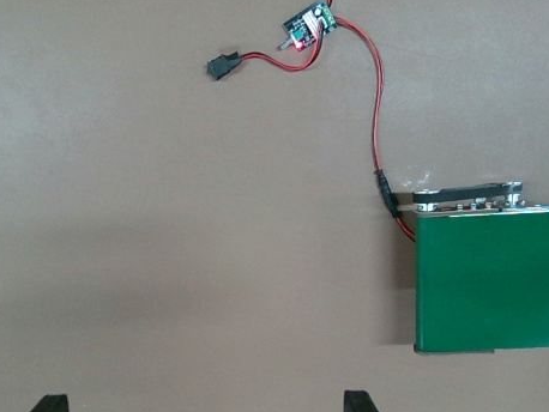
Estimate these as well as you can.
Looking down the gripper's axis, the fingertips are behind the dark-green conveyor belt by 31.5cm.
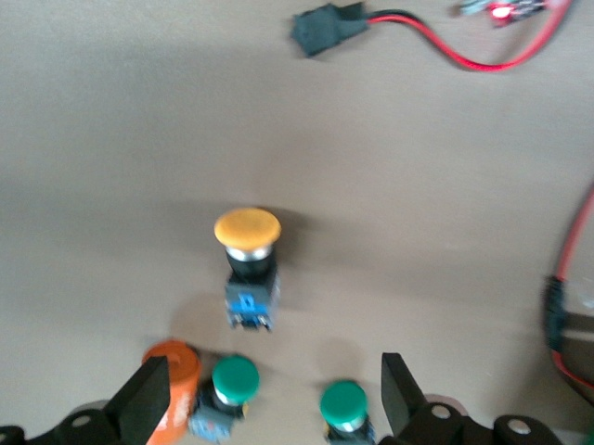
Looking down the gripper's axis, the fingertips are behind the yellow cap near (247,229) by 5.8cm.
